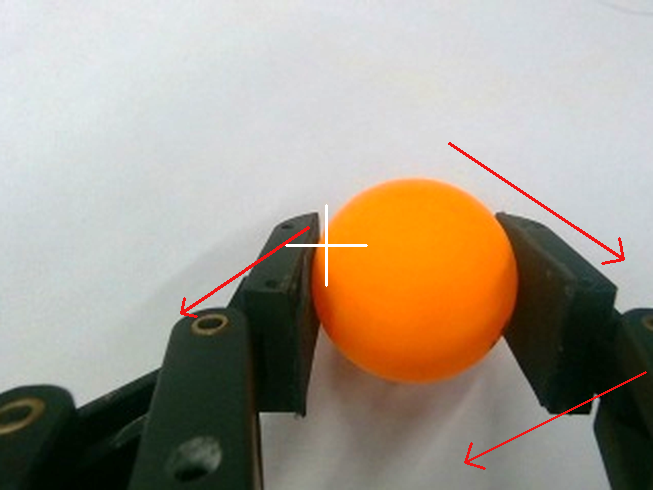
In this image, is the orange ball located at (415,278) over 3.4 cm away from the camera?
yes
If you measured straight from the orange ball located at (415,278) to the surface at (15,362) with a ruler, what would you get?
roughly 9.9 cm
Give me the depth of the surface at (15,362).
roughly 11.0 cm
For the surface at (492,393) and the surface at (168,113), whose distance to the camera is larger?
the surface at (168,113)
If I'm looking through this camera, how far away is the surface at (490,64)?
roughly 15.5 cm
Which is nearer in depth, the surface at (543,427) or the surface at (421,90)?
the surface at (543,427)
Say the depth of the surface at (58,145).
roughly 13.6 cm
